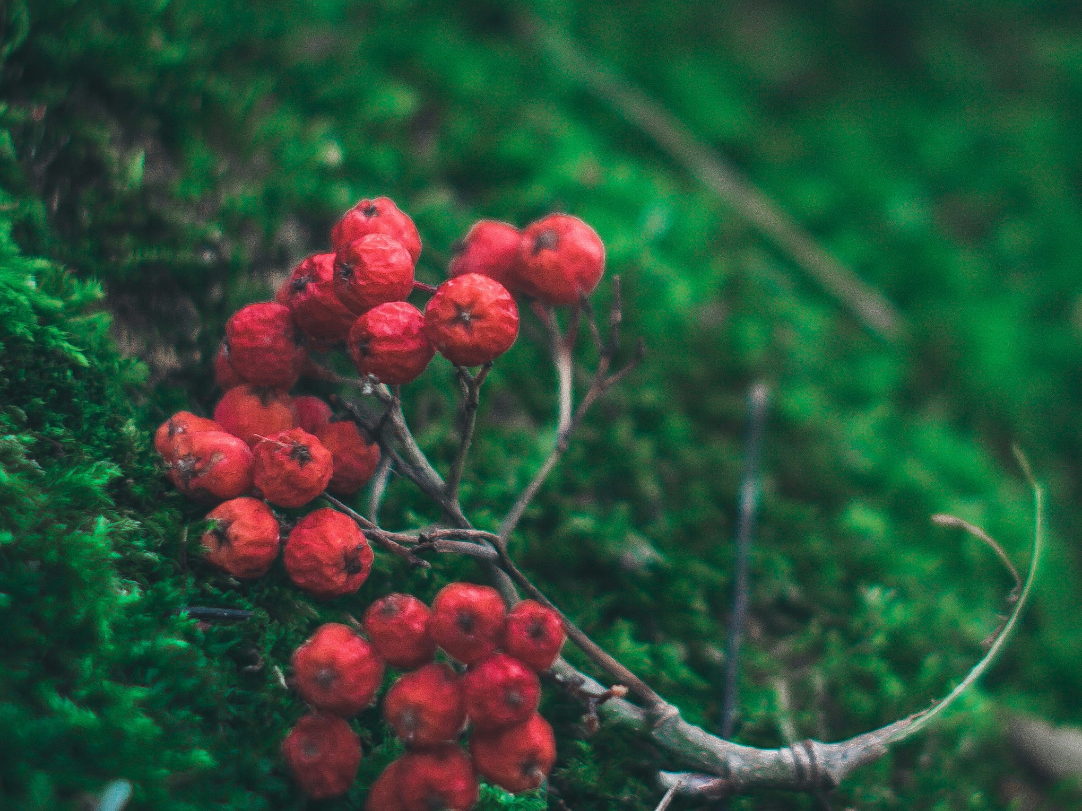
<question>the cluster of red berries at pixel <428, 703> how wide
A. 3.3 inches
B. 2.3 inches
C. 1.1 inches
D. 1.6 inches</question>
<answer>C</answer>
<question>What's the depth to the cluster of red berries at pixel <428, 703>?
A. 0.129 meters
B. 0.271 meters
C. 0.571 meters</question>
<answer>A</answer>
